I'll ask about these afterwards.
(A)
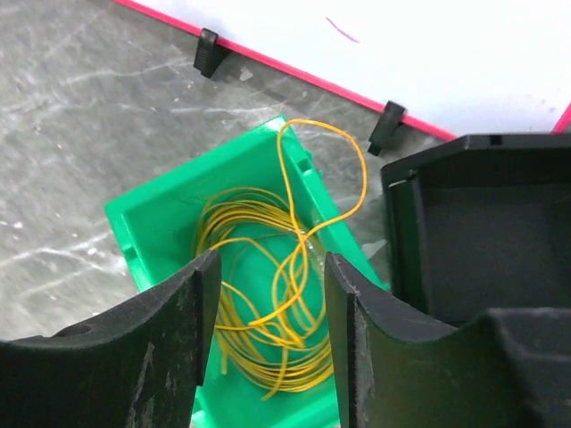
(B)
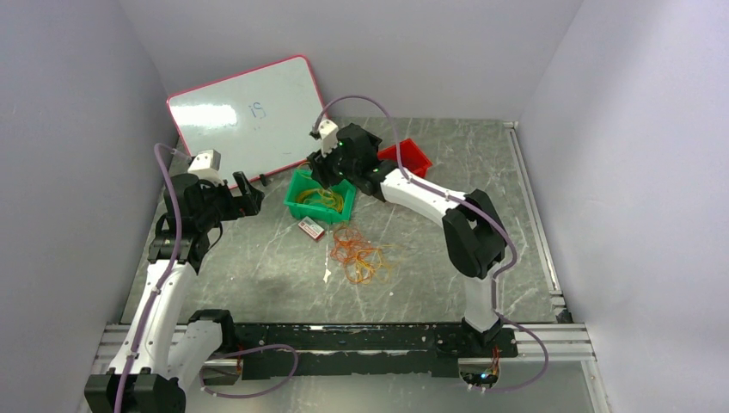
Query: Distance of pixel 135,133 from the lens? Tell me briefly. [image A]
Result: About 32.1 cm.
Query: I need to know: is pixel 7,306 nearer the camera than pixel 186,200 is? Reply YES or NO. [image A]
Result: NO
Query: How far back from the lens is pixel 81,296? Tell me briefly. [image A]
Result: About 29.5 cm.
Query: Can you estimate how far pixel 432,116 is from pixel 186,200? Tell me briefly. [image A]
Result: The distance is about 17.4 cm.
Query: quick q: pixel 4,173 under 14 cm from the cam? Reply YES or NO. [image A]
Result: NO
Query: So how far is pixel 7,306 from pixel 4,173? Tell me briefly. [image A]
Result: Straight line: 11.0 cm.
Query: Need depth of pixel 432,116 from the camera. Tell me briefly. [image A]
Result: The camera is 26.2 cm from pixel 432,116.
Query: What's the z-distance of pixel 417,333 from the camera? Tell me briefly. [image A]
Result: Roughly 6.8 cm.
